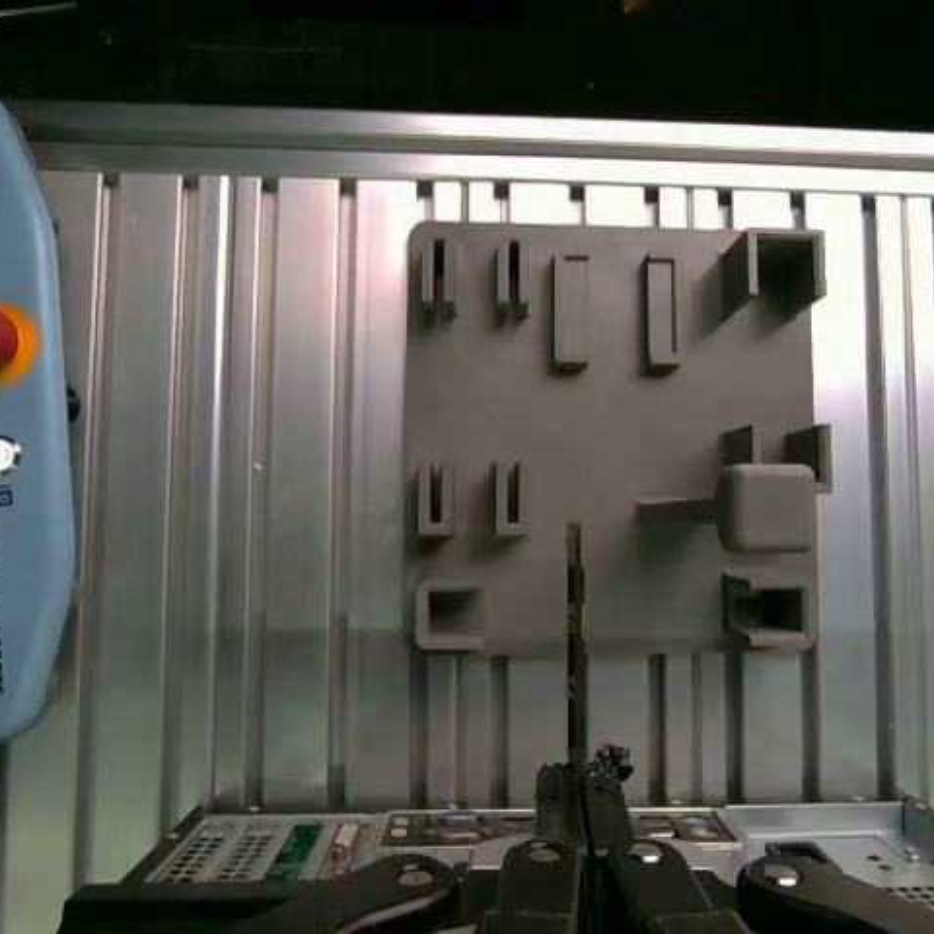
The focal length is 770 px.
Can you estimate how wide the grey holder plate actually is?
A: 0.078 m
B: 0.048 m
C: 0.202 m
D: 0.125 m
C: 0.202 m

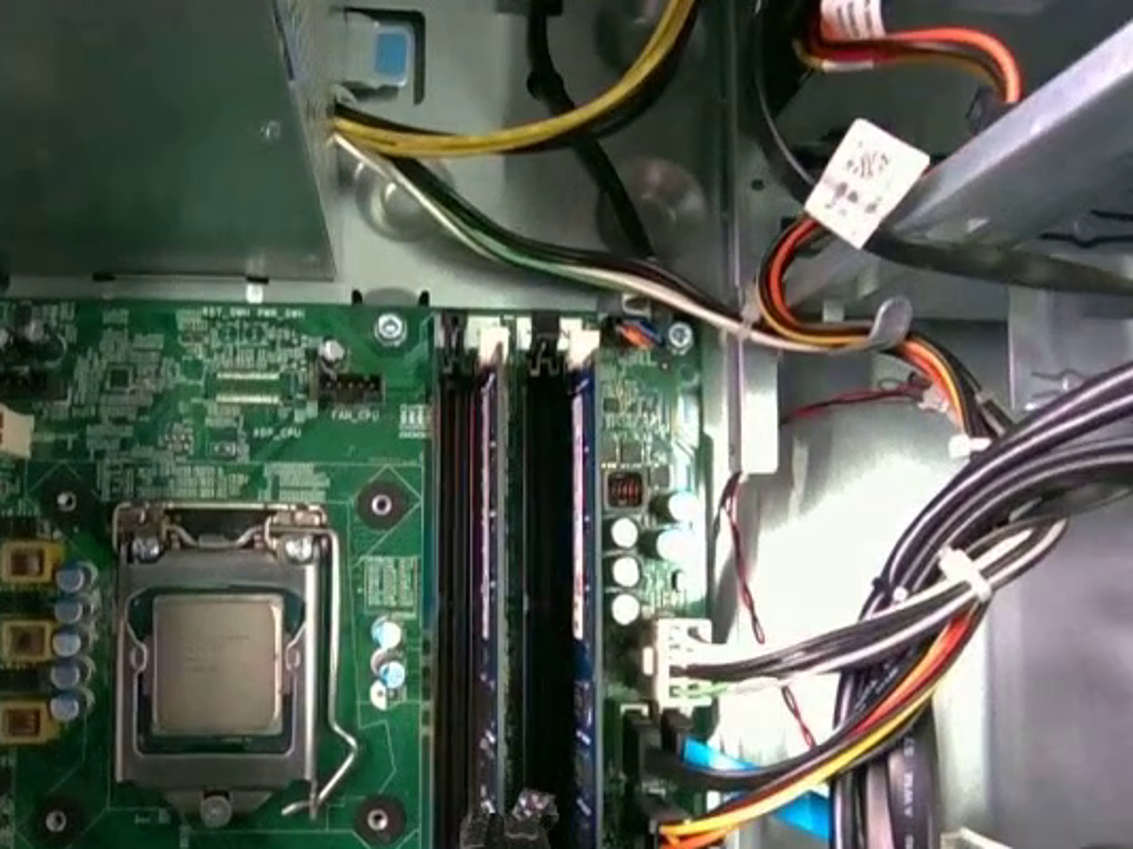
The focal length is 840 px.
Can you estimate how wide the processor socket at pixel [217, 676] actually is?
A: 0.042 m
B: 0.030 m
B: 0.030 m

